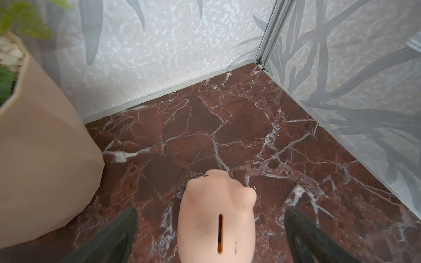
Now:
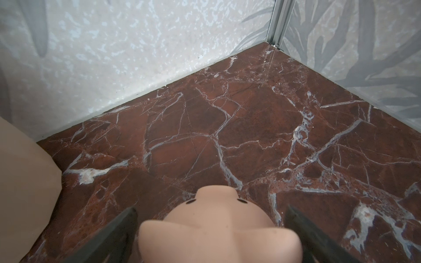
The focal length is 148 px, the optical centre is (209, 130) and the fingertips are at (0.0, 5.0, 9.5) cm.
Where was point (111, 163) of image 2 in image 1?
[138, 149]
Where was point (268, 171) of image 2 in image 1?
[246, 162]
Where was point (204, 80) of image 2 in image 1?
[205, 90]
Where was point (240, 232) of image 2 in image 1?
[232, 188]
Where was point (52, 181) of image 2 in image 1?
[101, 158]
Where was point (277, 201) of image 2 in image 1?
[249, 181]
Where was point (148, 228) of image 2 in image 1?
[191, 181]
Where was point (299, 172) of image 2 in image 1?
[265, 164]
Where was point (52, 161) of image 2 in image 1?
[95, 143]
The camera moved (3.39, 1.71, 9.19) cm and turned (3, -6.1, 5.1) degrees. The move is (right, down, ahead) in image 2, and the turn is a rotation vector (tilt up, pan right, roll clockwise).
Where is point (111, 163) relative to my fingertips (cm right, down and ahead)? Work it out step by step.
In image 1: (138, 149)
Lens distortion: small
Without the rotation = (138, 149) rotated by (-3, 6.1, -5.1) degrees = (158, 161)
Disparity in x = 158 - 111 = 47 px
Pixels from centre = 158 - 209 = -51 px
Depth = (focal length · move right - pixels from centre · move ahead) / disparity = (148 · 3.39 - (-51) · 9.19) / 47 = (501.72 - (-468.69)) / 47 = 970.41 / 47 = 20.6 cm
Right of the camera ≈ -13.7 cm
Down from the camera ≈ 4.3 cm
Offset = (right, down, depth) - fingertips = (-13.7, 4.3, 20.6) - (0.0, 5.0, 9.5) = (-13.7, -0.7, 11.1) cm
Would the fingertips close on that exact spot? no
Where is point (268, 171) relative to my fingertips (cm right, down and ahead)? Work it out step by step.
In image 1: (246, 162)
Lens distortion: small
Without the rotation = (246, 162) rotated by (-3, 6.1, -5.1) degrees = (267, 167)
Disparity in y = 167 - 171 = -4 px, too small to triangulate
Depth ≈ 19.7 cm
Right of the camera ≈ 7.9 cm
Down from the camera ≈ 5.0 cm
Offset = (right, down, depth) - fingertips = (7.9, 5.0, 19.7) - (0.0, 5.0, 9.5) = (7.9, 0.0, 10.2) cm
Would the fingertips close on that exact spot? no
